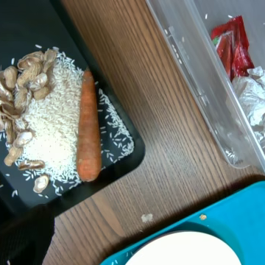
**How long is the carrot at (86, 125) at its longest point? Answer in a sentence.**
Based on the photo, the length of the carrot at (86, 125) is estimated at 12.6 centimetres.

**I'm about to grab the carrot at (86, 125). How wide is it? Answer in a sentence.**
In reality, the carrot at (86, 125) is 2.3 centimetres wide.

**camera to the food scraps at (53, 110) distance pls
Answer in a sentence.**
From where the picture was taken, the food scraps at (53, 110) is about 27.0 centimetres away.

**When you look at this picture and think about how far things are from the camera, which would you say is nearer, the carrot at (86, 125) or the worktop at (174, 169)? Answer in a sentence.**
Looking at the carrot at (86, 125) and the worktop at (174, 169), the camera sits closer to the carrot.

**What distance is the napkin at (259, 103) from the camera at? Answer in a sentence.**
Along the camera's viewing axis, the napkin at (259, 103) is 25.8 centimetres out.

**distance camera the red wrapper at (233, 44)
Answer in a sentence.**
From the lens, the red wrapper at (233, 44) is about 29.0 centimetres away.

